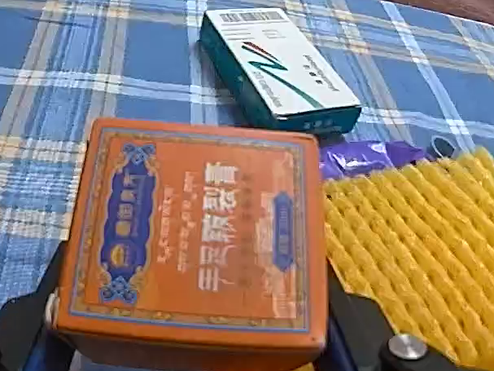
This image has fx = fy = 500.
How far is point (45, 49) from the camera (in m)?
0.252
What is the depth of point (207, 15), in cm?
26.5
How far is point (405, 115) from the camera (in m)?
0.263
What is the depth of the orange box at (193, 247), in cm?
8.8
